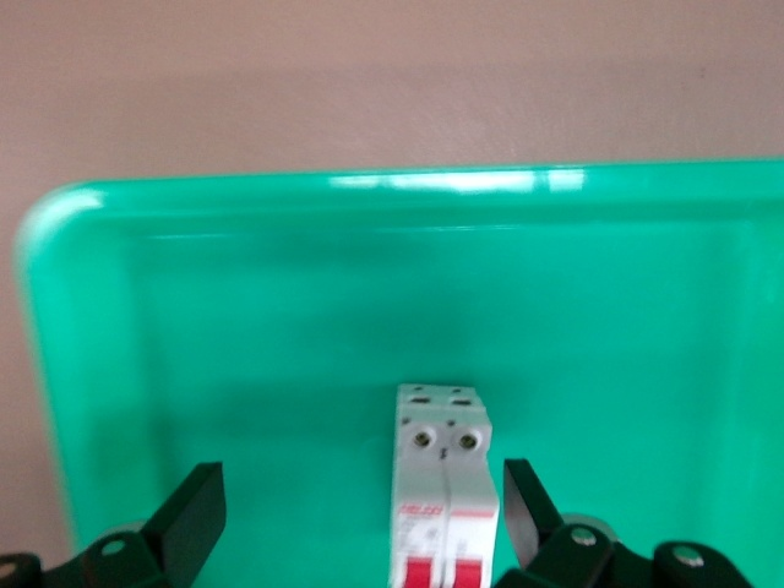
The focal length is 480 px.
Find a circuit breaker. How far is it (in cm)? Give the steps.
Position in the image: (441, 484)
Edges: (392, 485), (494, 488)
Size in pixels = √((494 − 392)² + (488 − 485)²) = 102 px
Actual size ≈ 3.7 cm
Distance = focal length × actual size ÷ size in pixels = 480 × 3.7 ÷ 102 = 17.4 cm
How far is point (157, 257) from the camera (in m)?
0.212
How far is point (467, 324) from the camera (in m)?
0.219
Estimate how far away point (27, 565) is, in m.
0.097
